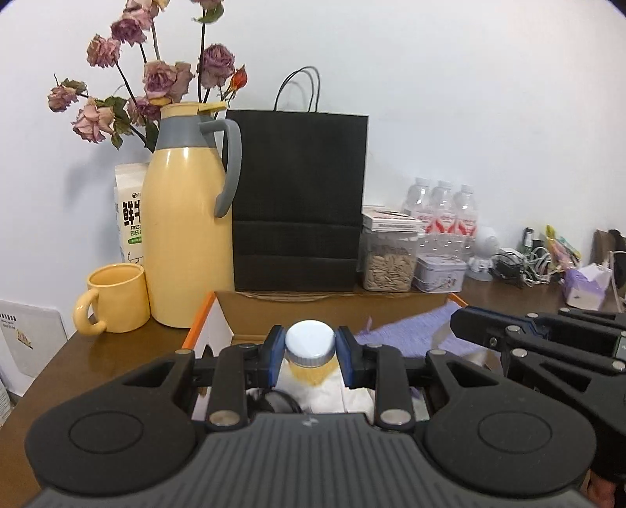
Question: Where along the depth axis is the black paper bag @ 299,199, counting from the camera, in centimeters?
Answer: 50.5 centimeters

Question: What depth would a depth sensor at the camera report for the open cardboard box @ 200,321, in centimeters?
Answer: 28.1 centimeters

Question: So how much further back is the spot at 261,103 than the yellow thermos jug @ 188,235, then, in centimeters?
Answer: 18.4 centimeters

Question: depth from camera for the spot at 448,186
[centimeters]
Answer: 60.3 centimeters

